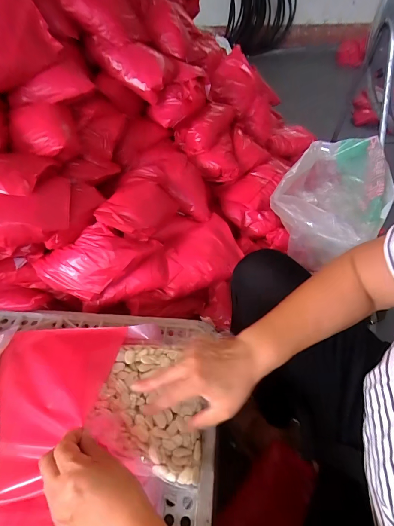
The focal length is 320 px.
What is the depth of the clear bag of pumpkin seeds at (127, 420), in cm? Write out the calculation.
Edges: (144, 345), (144, 476)
Physical size ≈ 18.2 cm
Size in the image = 476 - 345 = 131 px
Distance = focal length × physical size / size in the image = 320 × 18.2 / 131 = 44.5 cm
